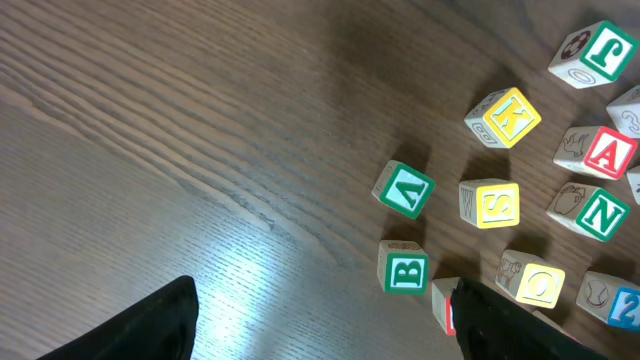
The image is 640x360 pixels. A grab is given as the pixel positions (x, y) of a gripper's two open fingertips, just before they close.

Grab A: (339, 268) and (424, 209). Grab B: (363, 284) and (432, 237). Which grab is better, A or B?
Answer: B

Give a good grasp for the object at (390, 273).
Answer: [[365, 258], [432, 263]]

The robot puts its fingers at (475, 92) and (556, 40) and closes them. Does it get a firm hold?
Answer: No

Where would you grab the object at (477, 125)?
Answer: [[461, 76], [521, 162]]

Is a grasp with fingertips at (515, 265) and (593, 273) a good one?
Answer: No

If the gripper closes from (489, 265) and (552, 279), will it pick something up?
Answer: Yes

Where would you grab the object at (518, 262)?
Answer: [[517, 311], [522, 232]]

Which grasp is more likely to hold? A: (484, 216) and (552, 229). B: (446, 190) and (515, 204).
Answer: B

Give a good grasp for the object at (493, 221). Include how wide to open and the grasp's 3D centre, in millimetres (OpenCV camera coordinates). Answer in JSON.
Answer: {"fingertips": [[432, 205], [531, 193]], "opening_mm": 76, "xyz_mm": [122, 15, 247]}

